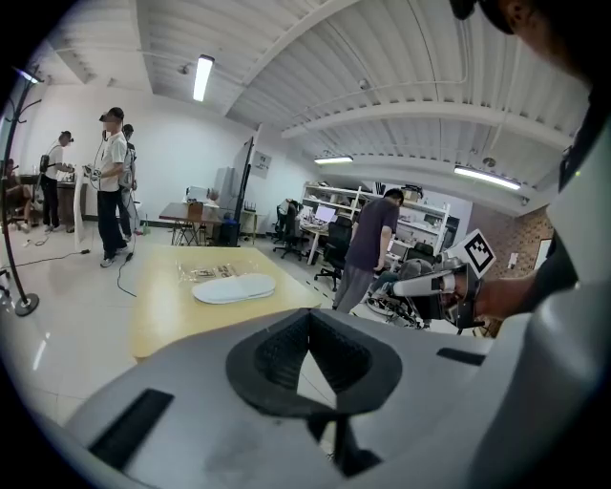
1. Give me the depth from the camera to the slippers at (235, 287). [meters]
0.475 m
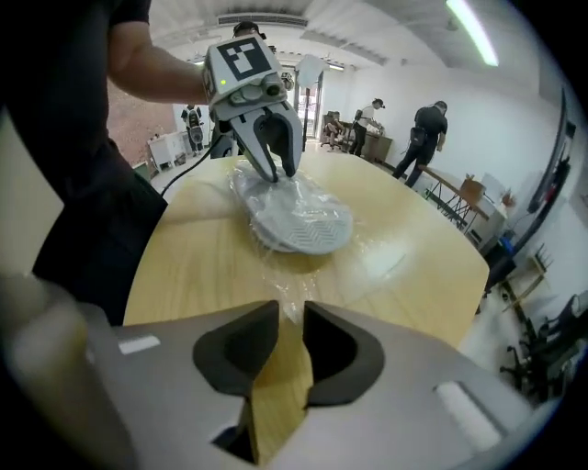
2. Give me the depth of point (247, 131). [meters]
0.150 m
